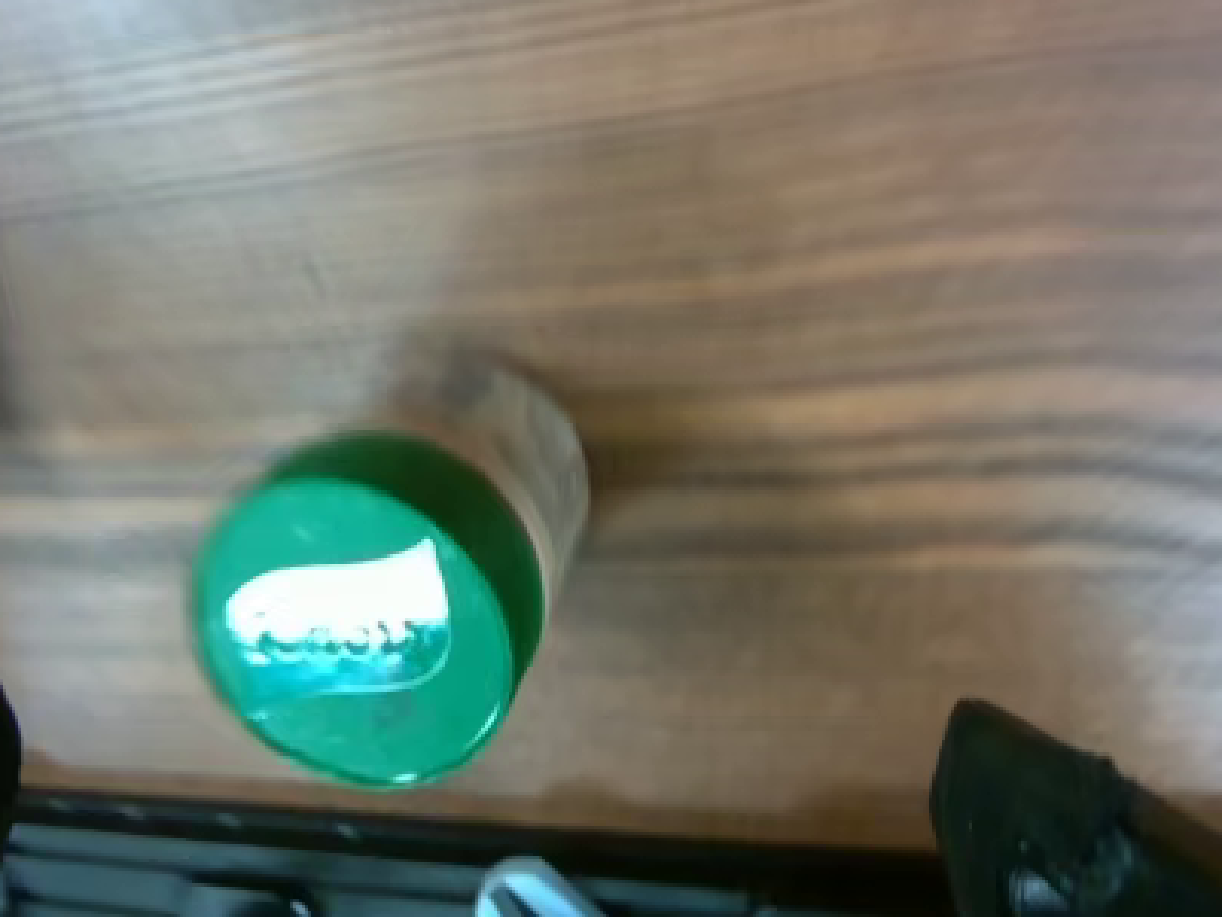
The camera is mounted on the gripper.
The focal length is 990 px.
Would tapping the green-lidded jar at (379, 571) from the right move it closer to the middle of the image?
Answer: no
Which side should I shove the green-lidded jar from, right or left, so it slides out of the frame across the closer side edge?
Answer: right
